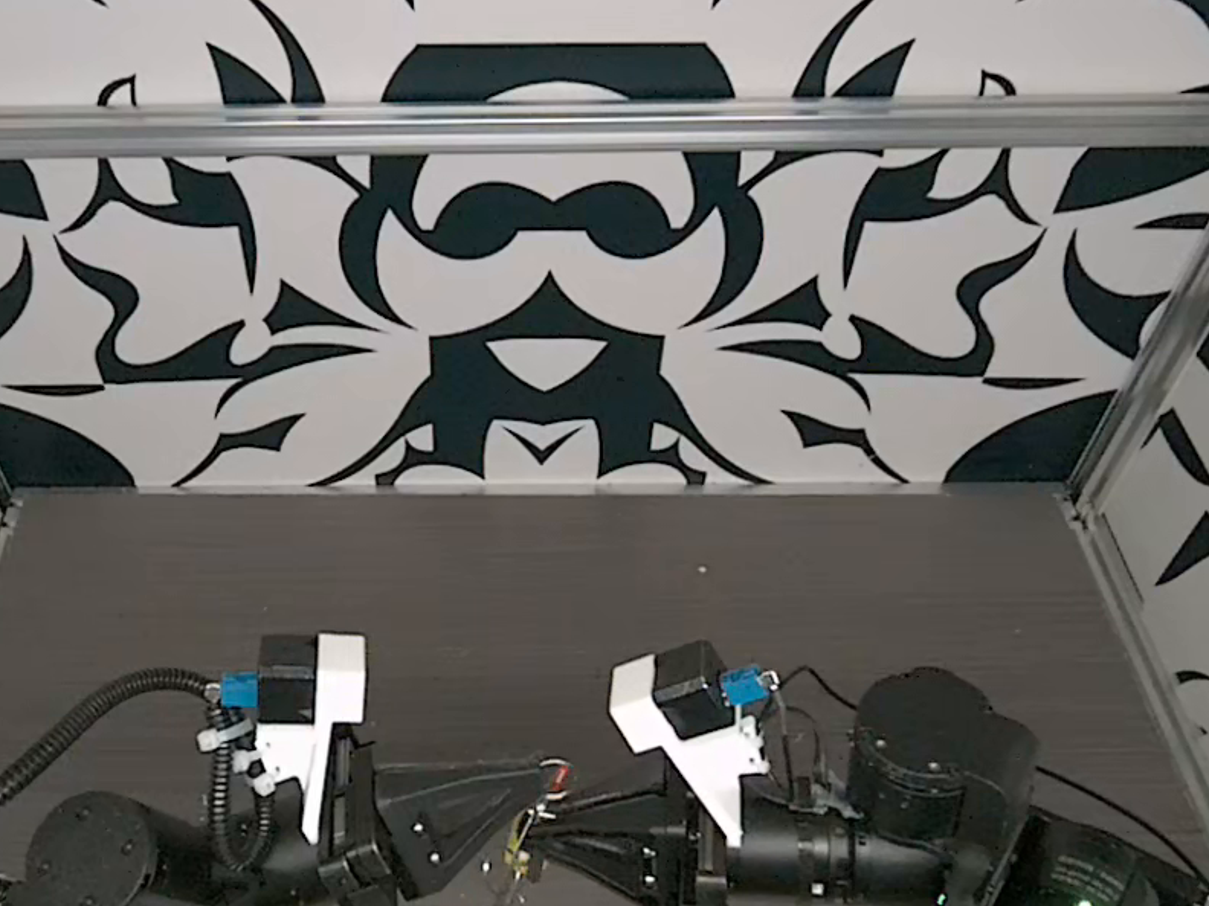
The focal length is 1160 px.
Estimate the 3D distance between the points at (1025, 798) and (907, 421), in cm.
81.3
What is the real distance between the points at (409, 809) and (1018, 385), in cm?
94.6
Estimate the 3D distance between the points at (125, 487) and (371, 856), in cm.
88.0
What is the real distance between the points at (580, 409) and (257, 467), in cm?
35.6
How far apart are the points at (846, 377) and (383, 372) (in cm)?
47.1
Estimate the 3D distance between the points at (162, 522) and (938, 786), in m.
0.953
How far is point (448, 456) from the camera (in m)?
1.240
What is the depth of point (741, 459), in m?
1.260
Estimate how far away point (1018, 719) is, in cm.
46.1
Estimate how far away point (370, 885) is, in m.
0.506
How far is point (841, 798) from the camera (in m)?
0.537
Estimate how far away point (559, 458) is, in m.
1.252
